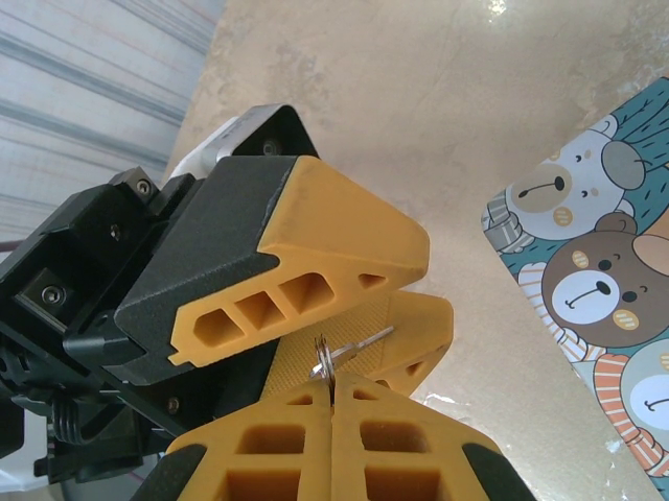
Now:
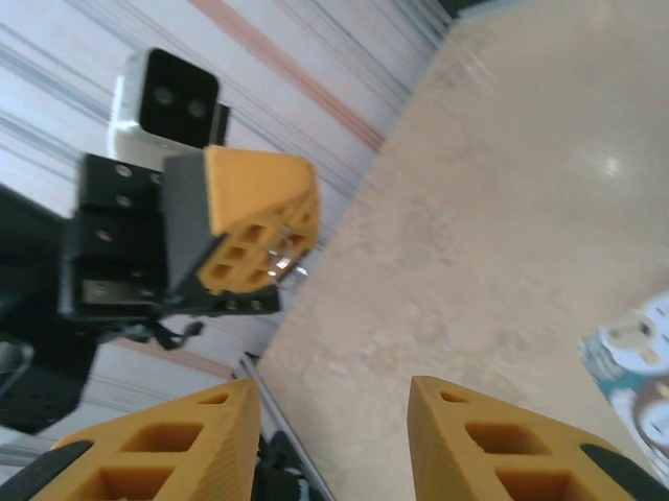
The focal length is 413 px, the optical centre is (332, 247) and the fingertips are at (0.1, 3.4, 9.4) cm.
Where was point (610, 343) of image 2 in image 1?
[518, 207]
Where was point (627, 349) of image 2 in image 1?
[536, 212]
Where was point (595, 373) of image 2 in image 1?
[499, 245]
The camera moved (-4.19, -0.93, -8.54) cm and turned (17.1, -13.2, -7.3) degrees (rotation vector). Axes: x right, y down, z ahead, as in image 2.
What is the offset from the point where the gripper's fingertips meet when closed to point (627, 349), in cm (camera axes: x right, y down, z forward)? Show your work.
Match in image 1: (536, 212)
Lens distortion: small
With the camera's turn undone = (536, 212) rotated by (-17.1, 13.2, 7.3) degrees = (677, 380)
Disparity in x = 677 - 627 = 50 px
Pixels from centre = 677 - 332 = 345 px
Depth = (focal length × move right - pixels from centre × move ahead) / disparity = (413 × (-4.19) - 345 × (-8.54)) / 50 = (-1730.47 - (-2946.3)) / 50 = 1215.83 / 50 = 24.3 cm
Right of the camera ≈ 17.6 cm
Down from the camera ≈ 6.1 cm
From the fingertips = (right, down, depth) - fingertips = (17.6, 6.1, 24.3) - (0.1, 3.4, 9.4) = (17.5, 2.7, 14.9) cm
Between the fingers? no
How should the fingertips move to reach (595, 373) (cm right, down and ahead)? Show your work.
Match in image 1: (499, 245)
Lens distortion: small
With the camera's turn undone = (499, 245) rotated by (-17.1, 13.2, 7.3) degrees = (628, 414)
Disparity in y = 414 - 373 = 41 px
Pixels from centre = 414 - 247 = 167 px
Depth = (focal length × move down - pixels from centre × move ahead) / disparity = (413 × (-0.93) - 167 × (-8.54)) / 41 = (-384.09 - (-1426.18)) / 41 = 1042.09 / 41 = 25.4 cm
Right of the camera ≈ 16.4 cm
Down from the camera ≈ 7.8 cm
From the fingertips = (right, down, depth) - fingertips = (16.4, 7.8, 25.4) - (0.1, 3.4, 9.4) = (16.3, 4.4, 16.0) cm
Between the fingers? no
